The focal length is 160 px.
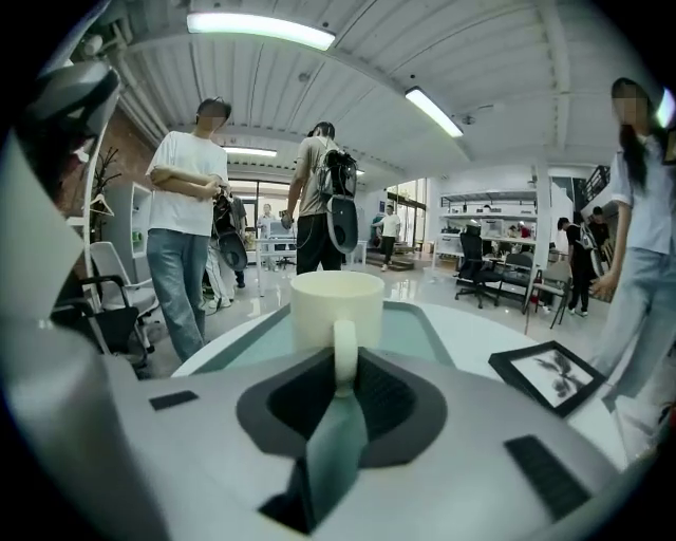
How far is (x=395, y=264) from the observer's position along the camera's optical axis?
15.298ft

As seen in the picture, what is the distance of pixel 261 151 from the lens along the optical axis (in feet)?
8.63

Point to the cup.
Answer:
[335,306]

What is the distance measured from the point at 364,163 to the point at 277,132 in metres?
2.30

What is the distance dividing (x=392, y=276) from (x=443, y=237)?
150.4 cm

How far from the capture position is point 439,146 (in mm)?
2586

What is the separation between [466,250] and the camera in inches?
85.66

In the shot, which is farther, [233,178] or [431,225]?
[431,225]

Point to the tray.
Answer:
[407,333]

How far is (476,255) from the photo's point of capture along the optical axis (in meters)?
2.13

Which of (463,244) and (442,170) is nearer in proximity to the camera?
(463,244)

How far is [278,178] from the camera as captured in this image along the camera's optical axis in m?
4.49

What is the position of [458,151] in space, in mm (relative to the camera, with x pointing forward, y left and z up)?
(2408, -2445, 2424)

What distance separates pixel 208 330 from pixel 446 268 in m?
4.37

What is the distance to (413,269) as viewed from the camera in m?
4.38

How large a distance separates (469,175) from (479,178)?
43.4 cm

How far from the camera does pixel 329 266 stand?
138.8 centimetres

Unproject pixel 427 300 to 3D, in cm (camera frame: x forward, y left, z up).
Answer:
(225.0, -132.4, -49.2)

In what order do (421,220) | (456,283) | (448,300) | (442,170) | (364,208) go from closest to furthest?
(448,300) < (456,283) < (442,170) < (364,208) < (421,220)
